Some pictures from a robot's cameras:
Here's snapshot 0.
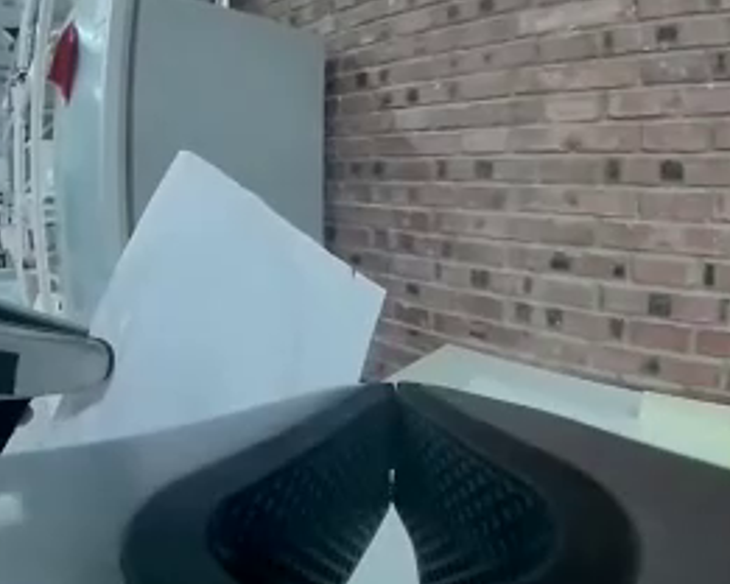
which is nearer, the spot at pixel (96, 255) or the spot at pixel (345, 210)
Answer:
The spot at pixel (96, 255).
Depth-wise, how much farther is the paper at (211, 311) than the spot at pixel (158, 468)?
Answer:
About 17.5cm.
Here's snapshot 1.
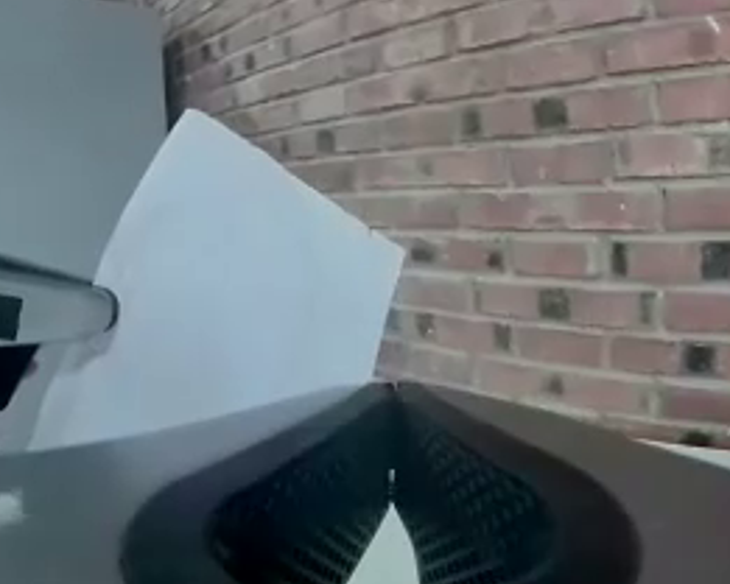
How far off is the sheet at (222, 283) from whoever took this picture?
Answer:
About 24.0cm.
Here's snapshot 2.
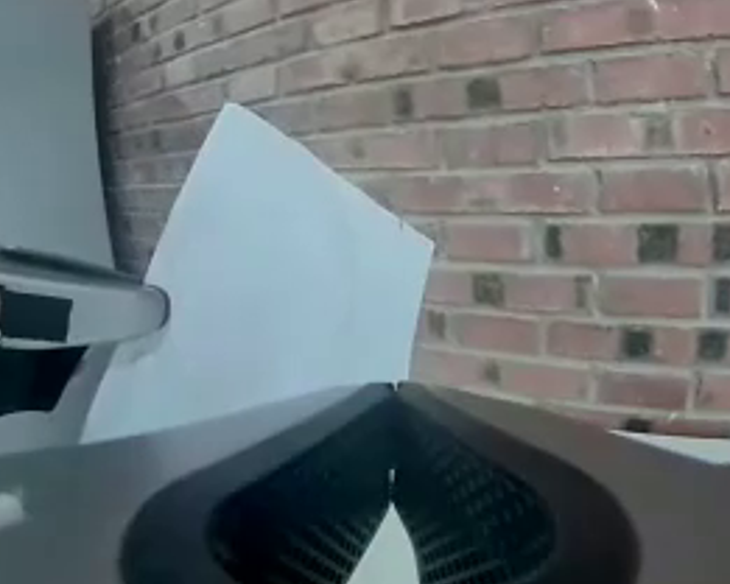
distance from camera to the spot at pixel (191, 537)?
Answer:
About 5.2cm.
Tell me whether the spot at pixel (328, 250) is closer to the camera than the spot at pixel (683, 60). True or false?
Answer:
True.
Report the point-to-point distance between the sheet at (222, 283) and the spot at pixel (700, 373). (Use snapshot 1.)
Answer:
About 50.5cm.
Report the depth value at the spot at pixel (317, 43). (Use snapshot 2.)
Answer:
About 50.4cm.
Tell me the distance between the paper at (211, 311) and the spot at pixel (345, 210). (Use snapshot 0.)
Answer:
About 90.5cm.
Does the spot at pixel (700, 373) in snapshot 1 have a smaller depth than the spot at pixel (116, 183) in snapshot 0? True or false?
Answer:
True.
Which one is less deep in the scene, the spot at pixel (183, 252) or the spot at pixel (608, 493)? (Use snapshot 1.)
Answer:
The spot at pixel (608, 493).
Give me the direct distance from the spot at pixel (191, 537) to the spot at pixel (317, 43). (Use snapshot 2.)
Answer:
About 58.2cm.
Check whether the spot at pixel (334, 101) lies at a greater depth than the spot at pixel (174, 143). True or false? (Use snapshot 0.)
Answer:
True.
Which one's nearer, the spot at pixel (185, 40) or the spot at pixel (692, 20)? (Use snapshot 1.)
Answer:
The spot at pixel (692, 20).
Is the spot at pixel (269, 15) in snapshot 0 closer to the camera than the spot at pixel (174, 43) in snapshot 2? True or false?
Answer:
False.
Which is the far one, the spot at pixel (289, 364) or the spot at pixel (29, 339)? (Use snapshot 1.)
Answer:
The spot at pixel (289, 364).
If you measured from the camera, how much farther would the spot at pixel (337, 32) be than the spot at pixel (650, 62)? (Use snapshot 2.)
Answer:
About 16.6cm.
